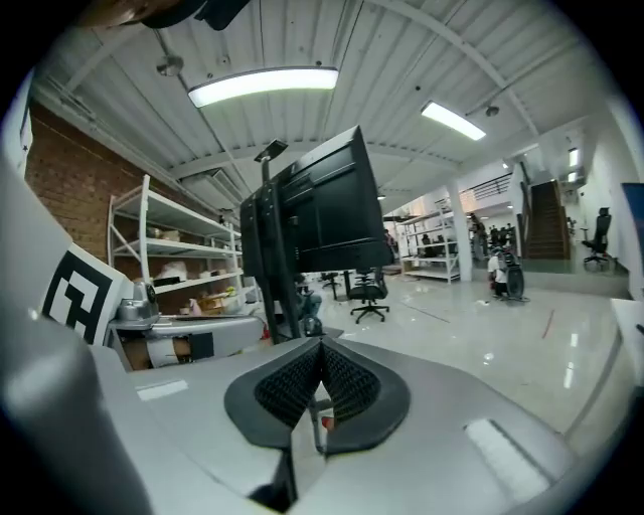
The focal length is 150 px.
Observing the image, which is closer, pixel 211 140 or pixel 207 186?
pixel 211 140

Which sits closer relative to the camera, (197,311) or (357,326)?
(197,311)

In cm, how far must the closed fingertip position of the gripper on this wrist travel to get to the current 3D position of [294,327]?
71.4

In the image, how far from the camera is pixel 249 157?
1.871 meters

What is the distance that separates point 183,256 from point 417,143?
4408mm

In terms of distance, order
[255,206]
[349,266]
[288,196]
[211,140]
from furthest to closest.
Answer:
[211,140]
[255,206]
[288,196]
[349,266]

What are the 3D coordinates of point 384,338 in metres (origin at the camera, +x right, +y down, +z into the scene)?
(0.741, 0.933, 1.621)

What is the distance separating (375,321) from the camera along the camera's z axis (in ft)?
6.932

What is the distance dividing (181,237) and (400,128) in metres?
3.842

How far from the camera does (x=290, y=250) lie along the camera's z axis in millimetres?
786

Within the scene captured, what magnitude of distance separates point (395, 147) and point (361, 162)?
2562mm

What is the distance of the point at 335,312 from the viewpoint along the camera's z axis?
9.065 ft

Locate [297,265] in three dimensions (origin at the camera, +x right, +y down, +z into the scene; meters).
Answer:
(-0.134, 0.027, 0.803)

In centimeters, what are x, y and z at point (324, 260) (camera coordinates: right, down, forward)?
(0.9, 0.0, 69.5)

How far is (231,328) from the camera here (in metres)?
0.118

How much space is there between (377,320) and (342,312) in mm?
749

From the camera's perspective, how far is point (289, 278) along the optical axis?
753 millimetres

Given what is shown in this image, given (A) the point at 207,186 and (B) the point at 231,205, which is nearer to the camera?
(A) the point at 207,186

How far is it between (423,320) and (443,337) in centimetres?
49.2

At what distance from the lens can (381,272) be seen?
2.200 metres

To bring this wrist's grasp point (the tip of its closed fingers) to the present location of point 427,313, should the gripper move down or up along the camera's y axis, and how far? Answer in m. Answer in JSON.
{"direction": "down", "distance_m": 0.749}

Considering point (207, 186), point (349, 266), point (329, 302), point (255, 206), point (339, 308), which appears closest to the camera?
point (349, 266)

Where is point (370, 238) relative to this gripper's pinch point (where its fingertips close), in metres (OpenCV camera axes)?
(0.199, -0.137, 0.481)

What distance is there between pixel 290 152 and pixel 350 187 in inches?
79.67

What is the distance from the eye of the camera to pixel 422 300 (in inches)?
97.94

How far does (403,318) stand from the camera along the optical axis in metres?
2.009

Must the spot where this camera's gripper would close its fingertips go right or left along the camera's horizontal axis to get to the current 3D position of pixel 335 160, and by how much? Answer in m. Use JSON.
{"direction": "right", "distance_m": 0.071}
